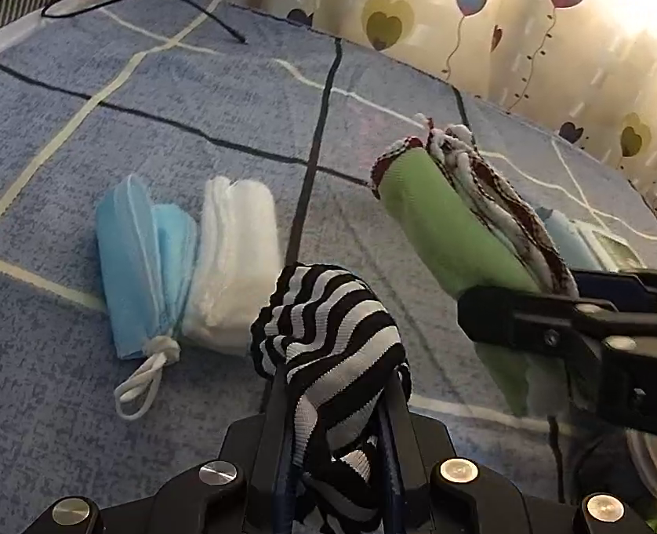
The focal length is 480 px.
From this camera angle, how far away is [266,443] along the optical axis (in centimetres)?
8.7

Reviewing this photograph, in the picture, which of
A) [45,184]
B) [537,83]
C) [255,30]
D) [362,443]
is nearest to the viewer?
[362,443]

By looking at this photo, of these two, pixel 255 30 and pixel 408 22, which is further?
pixel 408 22

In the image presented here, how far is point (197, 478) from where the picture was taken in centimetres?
7.7

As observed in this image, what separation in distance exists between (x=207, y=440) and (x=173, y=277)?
6.8 cm

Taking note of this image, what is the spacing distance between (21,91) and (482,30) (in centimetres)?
55.2

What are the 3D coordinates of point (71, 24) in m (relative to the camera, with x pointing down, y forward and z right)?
(-0.221, 0.356, -0.236)

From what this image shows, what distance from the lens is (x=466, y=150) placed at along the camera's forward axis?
158 millimetres

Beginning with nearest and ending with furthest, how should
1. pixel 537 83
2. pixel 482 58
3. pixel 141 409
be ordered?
1. pixel 141 409
2. pixel 482 58
3. pixel 537 83

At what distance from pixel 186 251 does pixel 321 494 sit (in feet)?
0.476

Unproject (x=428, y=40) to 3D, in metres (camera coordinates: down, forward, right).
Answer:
(-0.291, 0.563, 0.129)

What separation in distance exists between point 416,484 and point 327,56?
1.619 feet

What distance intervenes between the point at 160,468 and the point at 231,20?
478 mm

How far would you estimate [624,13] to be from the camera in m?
0.544

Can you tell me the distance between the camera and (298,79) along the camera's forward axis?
42.5 cm

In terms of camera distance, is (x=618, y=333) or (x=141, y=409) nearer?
(x=618, y=333)

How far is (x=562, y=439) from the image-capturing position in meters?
0.242

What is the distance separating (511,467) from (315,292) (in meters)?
0.158

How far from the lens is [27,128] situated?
255 mm

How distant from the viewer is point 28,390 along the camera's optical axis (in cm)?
16.0

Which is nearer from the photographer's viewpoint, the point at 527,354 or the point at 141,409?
the point at 527,354

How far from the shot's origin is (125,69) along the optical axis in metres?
0.337

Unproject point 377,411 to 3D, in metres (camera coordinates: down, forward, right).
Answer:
(0.032, 0.102, 0.011)
